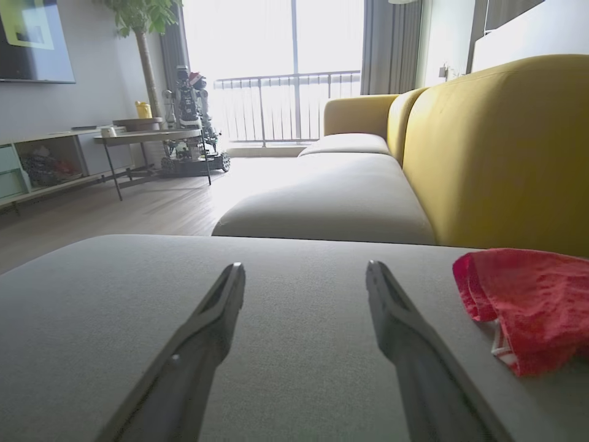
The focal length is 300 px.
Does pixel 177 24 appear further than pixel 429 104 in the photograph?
Yes

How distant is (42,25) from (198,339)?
3.49 meters

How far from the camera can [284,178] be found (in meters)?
1.07

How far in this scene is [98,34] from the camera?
2937 millimetres

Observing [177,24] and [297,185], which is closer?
[297,185]

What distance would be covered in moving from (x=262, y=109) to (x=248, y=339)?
154.78 inches

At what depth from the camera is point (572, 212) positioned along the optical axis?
52.0cm

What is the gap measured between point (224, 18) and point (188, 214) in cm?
297.3

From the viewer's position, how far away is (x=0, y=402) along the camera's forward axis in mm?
268

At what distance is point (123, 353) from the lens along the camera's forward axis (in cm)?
30.8

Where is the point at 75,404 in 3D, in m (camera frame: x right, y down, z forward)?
(-0.189, 0.159, 0.261)

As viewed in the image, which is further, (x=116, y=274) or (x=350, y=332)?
(x=116, y=274)

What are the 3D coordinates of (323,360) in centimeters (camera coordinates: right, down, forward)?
(2.7, 12.8, 27.9)

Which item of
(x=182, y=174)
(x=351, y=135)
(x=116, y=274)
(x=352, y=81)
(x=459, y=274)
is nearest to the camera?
(x=459, y=274)

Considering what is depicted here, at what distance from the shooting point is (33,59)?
236.3 centimetres

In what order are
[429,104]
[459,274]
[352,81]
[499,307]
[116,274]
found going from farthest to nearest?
[352,81] → [429,104] → [116,274] → [459,274] → [499,307]

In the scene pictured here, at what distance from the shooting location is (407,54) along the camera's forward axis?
10.388 feet

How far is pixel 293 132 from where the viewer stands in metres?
3.91

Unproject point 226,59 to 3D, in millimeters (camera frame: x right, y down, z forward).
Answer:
(-856, -2034, 3835)

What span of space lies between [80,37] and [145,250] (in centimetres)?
330.0

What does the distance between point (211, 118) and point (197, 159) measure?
43.7cm

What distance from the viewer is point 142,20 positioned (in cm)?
315.5

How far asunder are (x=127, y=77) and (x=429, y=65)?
3020 mm
